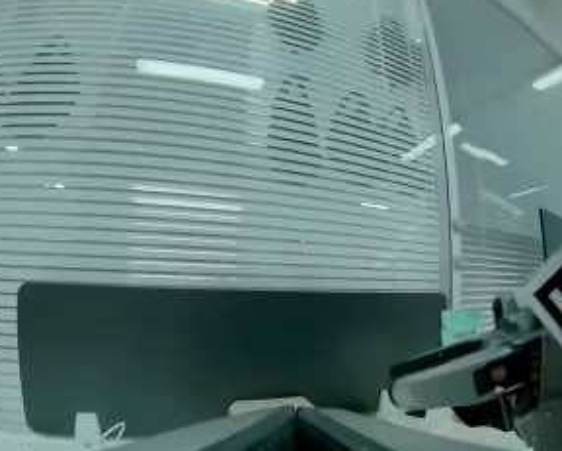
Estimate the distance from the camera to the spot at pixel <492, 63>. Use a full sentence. Seen from the camera, the spot at pixel <492, 63> lies at a depth of 935 millimeters.
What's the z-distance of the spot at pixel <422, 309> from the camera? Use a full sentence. In this image, the depth of the spot at pixel <422, 309> is roughly 552 millimeters.
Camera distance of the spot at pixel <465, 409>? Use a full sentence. The depth of the spot at pixel <465, 409> is 215 millimeters.
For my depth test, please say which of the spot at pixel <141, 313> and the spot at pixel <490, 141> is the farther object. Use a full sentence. When the spot at pixel <141, 313> and the spot at pixel <490, 141> are compared by camera distance, the farther is the spot at pixel <490, 141>.
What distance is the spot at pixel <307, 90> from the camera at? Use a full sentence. The picture puts the spot at pixel <307, 90> at a depth of 645 millimeters.
